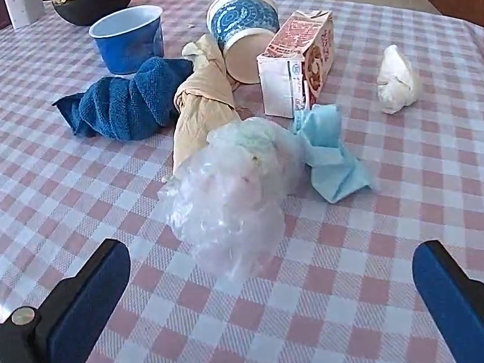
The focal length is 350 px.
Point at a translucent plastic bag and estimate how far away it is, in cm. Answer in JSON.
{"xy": [224, 198], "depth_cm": 15.5}
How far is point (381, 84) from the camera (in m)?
0.27
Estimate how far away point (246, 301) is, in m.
0.16
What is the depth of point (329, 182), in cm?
19.9
